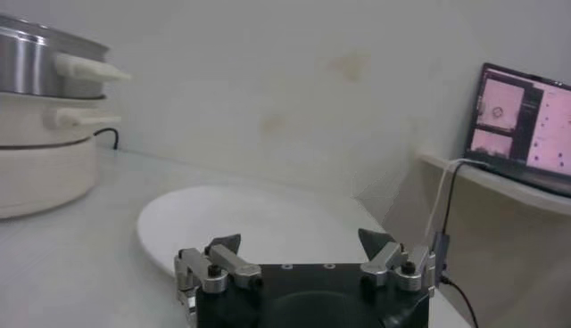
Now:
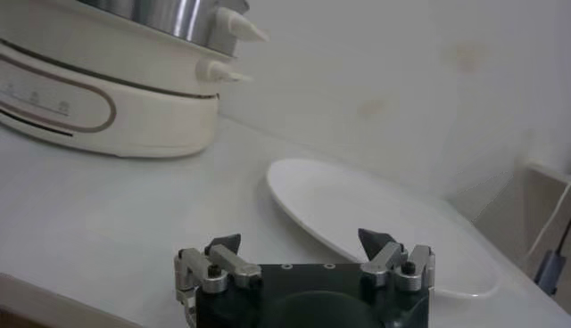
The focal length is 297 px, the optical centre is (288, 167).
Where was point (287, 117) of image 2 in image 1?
[192, 143]
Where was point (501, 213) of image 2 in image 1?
[406, 202]
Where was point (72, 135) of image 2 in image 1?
out of view
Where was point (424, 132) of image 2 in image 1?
[325, 139]
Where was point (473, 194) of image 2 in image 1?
[379, 190]
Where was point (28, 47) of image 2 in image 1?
out of view
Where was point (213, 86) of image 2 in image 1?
[76, 132]
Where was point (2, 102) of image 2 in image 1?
out of view
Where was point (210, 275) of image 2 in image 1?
on the gripper
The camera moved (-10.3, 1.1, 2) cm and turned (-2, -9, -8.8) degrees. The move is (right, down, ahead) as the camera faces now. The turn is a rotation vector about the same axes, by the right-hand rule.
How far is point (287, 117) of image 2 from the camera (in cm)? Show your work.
Same point in image 1: (192, 143)
Lens distortion: small
Corrected for the turn = (192, 143) rotated by (2, 9, 8.8) degrees = (246, 123)
Disparity in x = 246 - 287 = -41 px
Pixels from centre = 246 - 288 = -42 px
Depth = (focal length * move right - pixels from centre * move ahead) / disparity = (297 * (-10.3) - (-42) * 2) / (-41) = (-3059.1 - (-84)) / (-41) = -2975.1 / (-41) = 72.6 cm
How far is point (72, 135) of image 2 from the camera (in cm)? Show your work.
Same point in image 1: out of view, so can't triangulate
Estimated depth ~ 31.2 cm
